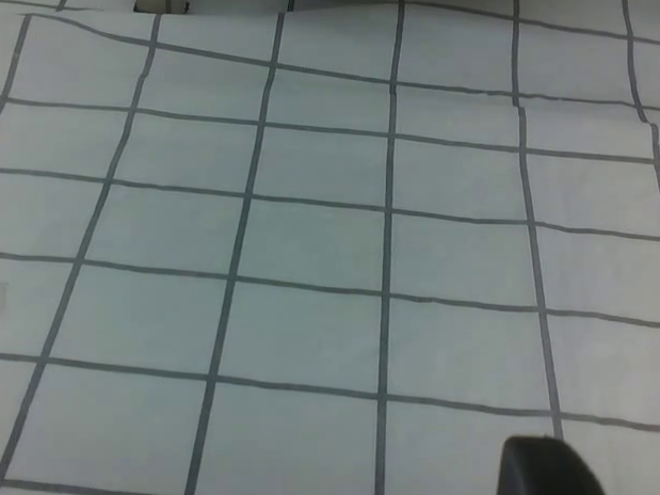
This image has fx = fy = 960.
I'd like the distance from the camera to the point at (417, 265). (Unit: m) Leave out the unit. 0.321
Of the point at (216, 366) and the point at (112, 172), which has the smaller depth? point at (216, 366)
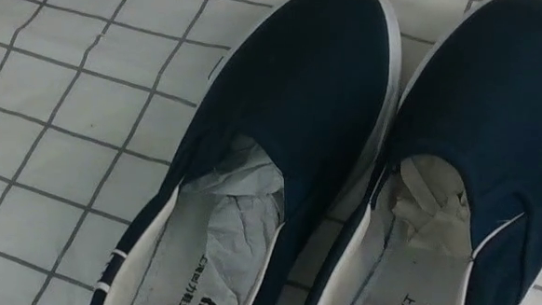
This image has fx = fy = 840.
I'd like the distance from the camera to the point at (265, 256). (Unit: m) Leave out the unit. 0.347
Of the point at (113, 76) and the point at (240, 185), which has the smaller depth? point at (240, 185)
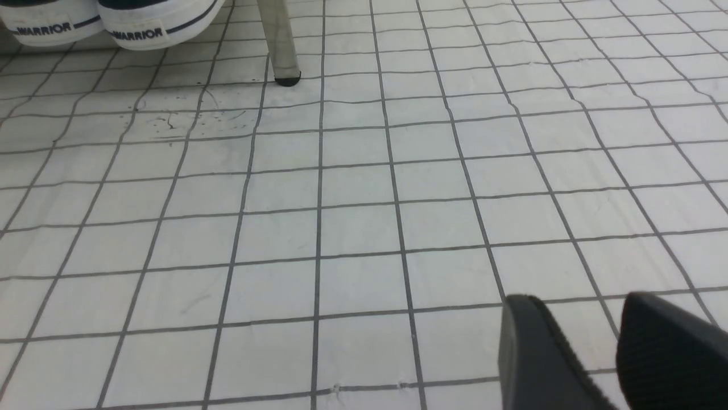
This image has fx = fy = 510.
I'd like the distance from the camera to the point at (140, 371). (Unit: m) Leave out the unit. 0.243
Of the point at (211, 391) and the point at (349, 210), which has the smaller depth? point at (211, 391)
